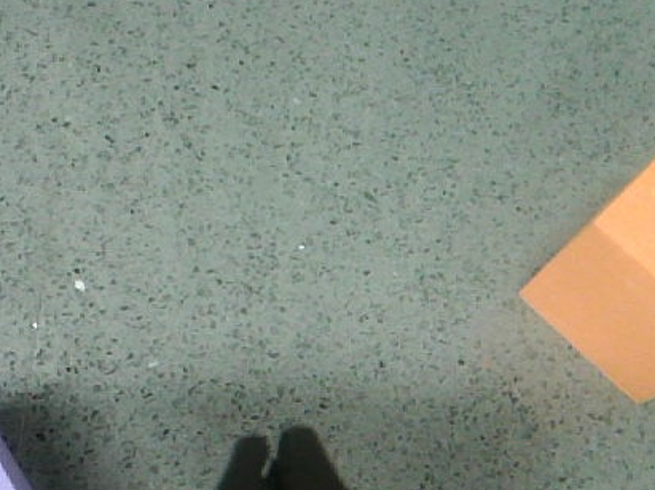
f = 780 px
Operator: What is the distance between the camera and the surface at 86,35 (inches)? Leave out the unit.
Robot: 12.8
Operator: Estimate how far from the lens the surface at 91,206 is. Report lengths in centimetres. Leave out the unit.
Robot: 29.2
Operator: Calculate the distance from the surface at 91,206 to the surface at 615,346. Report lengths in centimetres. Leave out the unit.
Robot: 19.8
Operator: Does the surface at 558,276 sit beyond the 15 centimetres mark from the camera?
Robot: Yes
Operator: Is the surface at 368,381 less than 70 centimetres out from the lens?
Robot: Yes
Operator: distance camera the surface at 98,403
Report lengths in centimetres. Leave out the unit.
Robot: 26.2
